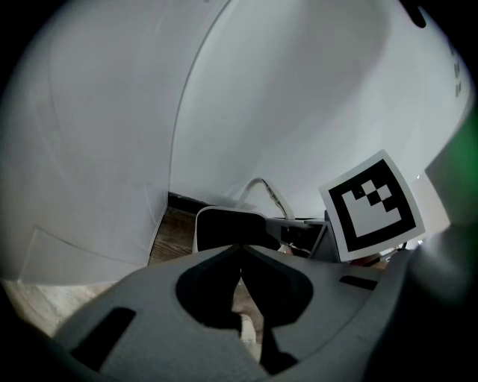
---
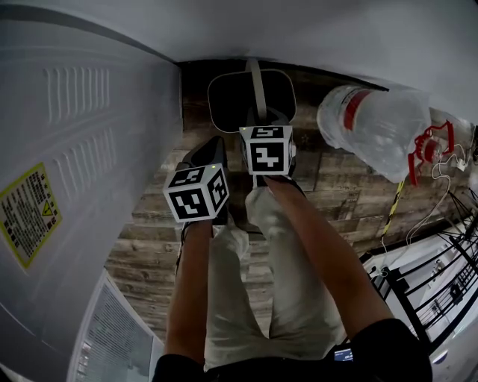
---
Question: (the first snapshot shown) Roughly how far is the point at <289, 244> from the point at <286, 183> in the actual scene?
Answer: 22.9 centimeters

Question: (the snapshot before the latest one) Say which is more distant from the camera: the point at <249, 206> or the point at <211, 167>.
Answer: The point at <249, 206>

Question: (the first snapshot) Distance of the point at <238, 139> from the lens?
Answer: 23.0 centimeters

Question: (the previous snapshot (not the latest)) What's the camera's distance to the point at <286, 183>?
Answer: 32.6 centimeters

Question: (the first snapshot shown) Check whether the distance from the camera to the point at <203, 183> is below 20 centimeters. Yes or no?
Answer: No

